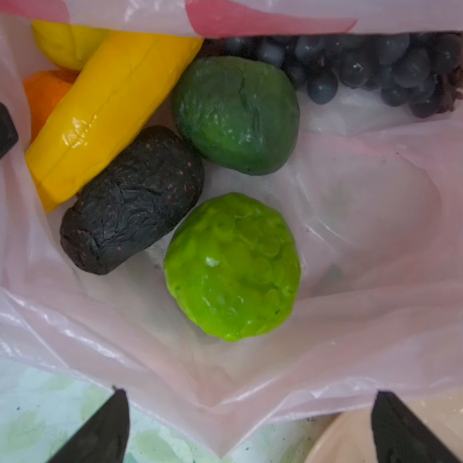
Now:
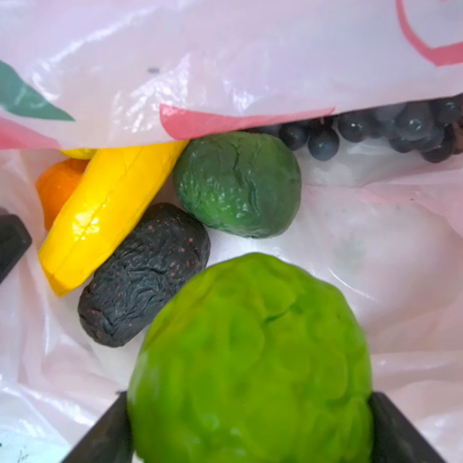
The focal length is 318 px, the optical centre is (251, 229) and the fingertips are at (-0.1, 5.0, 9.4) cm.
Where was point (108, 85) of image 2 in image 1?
out of view
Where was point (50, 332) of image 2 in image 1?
[35, 242]
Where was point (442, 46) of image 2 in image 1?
out of view
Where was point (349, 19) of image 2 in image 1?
out of view
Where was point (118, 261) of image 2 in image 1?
[111, 178]
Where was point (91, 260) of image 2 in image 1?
[85, 169]
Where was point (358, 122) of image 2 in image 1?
[361, 63]
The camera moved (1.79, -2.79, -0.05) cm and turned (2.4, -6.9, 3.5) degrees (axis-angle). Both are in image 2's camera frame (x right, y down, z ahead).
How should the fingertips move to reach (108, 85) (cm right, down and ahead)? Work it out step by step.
Match in image 1: out of view, so can't triangulate
Estimated depth: about 9.8 cm
Right of the camera: about -4.4 cm
Down from the camera: about -4.1 cm
Offset = (right, down, depth) - fingertips = (-4.4, -4.1, 9.8) - (-0.1, 5.0, 9.4) = (-4.3, -9.1, 0.4) cm
Between the fingers? no
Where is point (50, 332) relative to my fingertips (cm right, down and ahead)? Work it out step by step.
Match in image 1: (35, 242)
Lens distortion: small, but non-square pixels can throw off triangulation
Estimated depth: about 14.6 cm
Right of the camera: about -9.3 cm
Down from the camera: about 4.4 cm
Offset = (right, down, depth) - fingertips = (-9.3, 4.4, 14.6) - (-0.1, 5.0, 9.4) = (-9.2, -0.6, 5.2) cm
Between the fingers? no
